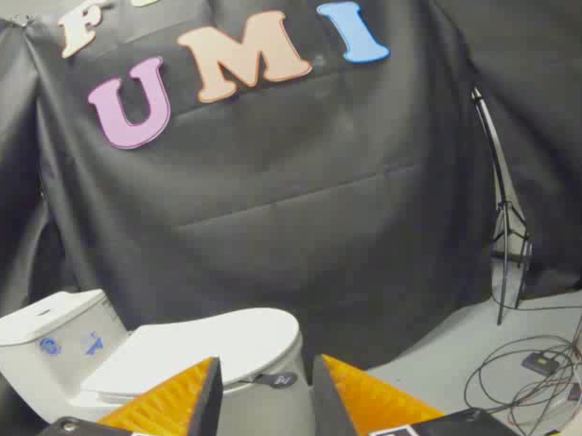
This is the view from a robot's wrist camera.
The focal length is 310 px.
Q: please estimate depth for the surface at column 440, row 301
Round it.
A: approx. 89 cm
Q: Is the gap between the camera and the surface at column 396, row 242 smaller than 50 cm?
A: no
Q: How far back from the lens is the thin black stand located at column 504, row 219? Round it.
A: approx. 89 cm
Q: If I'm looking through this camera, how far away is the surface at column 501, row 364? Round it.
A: approx. 58 cm
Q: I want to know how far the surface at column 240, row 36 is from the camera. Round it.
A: approx. 78 cm
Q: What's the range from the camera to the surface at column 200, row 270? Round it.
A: approx. 83 cm
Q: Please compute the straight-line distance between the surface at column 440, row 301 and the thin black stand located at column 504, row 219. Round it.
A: approx. 41 cm
